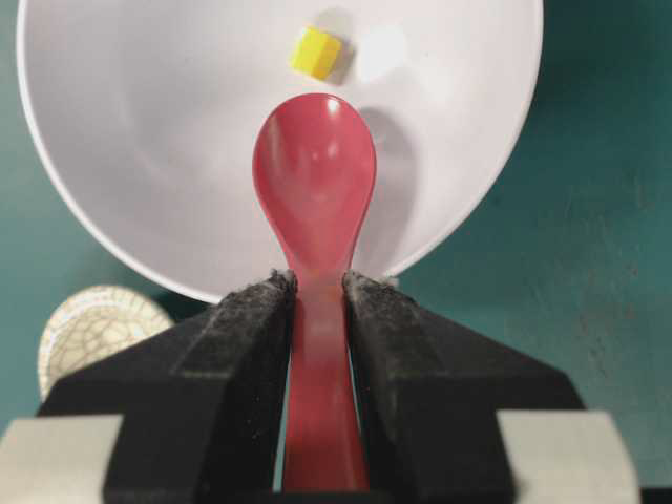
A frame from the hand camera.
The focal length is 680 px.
> Could you estimate how far the spoon located at (x=315, y=189) is from the camera? Tell me briefly. It may not be in the frame, in which case answer 'can't see it'.
I'd say 19.1 centimetres.
> Give a pixel on the block, and its distance along the optical axis in centimeters. It may not be in the frame, in which case answer 'can't see it'.
(x=316, y=53), 22.7 centimetres
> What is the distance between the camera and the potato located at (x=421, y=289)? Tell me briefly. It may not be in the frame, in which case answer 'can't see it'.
can't see it
